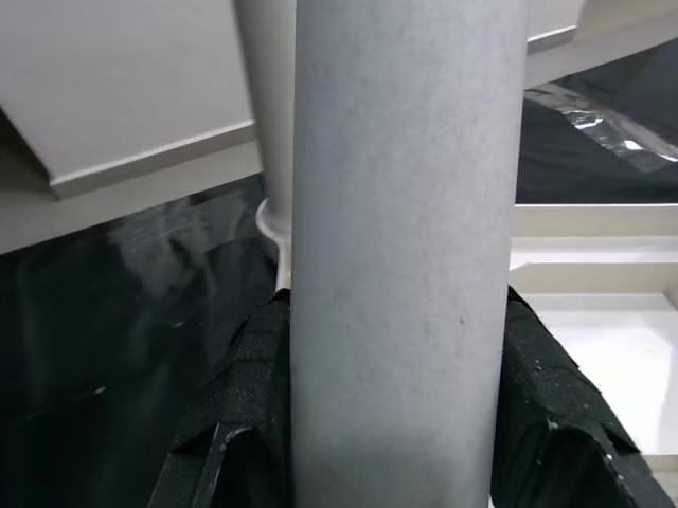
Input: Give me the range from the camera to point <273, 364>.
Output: 6.5 centimeters.
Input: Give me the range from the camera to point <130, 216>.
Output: 35.5 centimeters.
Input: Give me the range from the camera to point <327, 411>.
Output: 6.2 centimeters.
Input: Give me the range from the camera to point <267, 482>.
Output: 6.1 centimeters.
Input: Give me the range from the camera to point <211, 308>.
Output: 29.1 centimeters.
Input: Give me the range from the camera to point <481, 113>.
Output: 5.7 centimeters.
